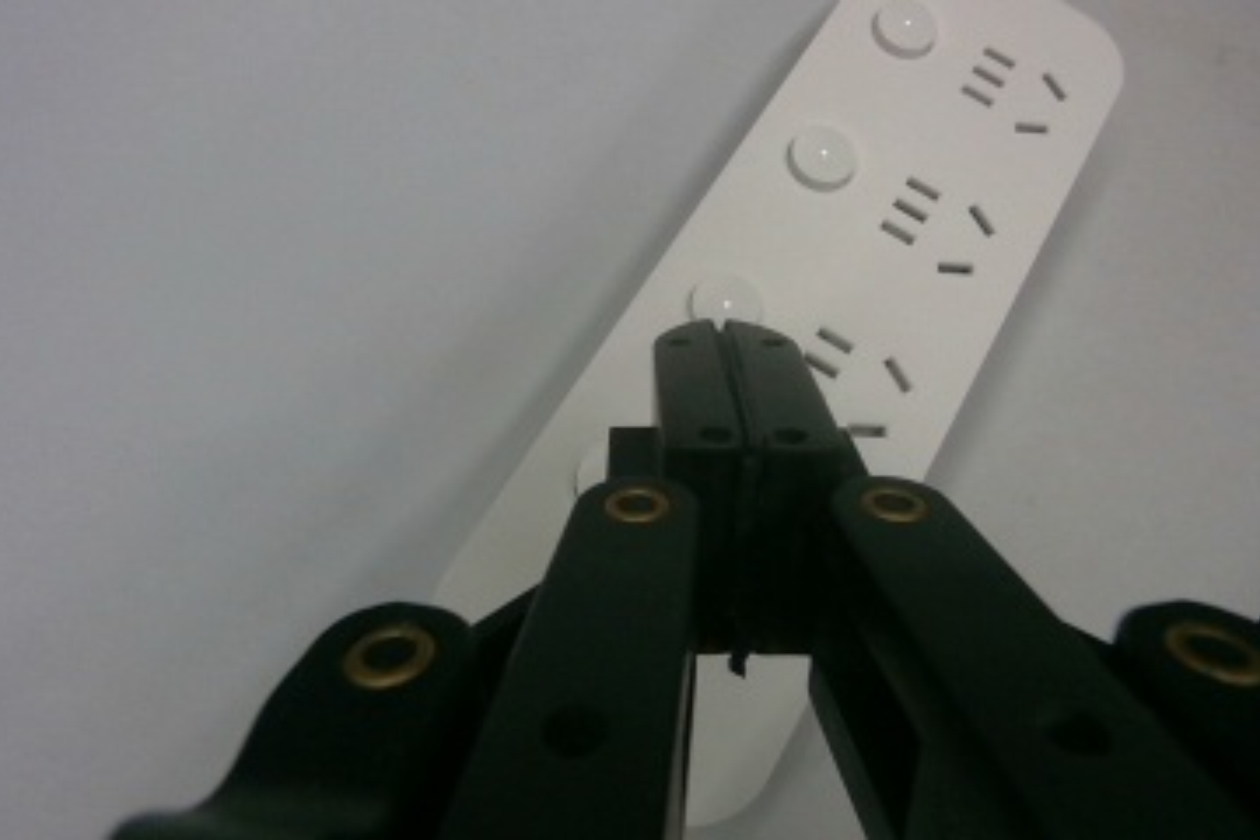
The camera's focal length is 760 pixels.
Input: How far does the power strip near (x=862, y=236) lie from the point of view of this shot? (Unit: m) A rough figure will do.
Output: 0.16 m.
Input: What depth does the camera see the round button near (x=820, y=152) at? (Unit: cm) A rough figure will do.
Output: 16 cm.
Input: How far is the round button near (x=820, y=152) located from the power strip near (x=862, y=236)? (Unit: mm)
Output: 21 mm.
